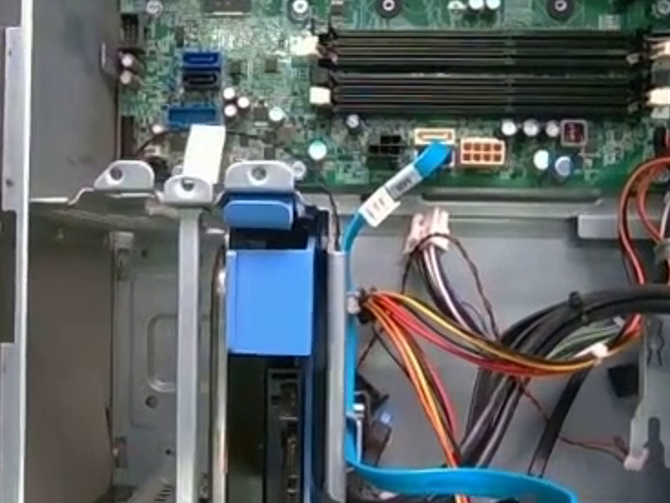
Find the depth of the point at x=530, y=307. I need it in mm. 333 millimetres
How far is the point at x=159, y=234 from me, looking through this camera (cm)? 32.9 centimetres
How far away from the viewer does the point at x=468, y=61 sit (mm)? 317 millimetres
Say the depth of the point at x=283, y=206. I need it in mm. 174 millimetres
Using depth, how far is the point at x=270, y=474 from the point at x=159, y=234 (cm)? 17.3 centimetres
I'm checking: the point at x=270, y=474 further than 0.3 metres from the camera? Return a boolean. false
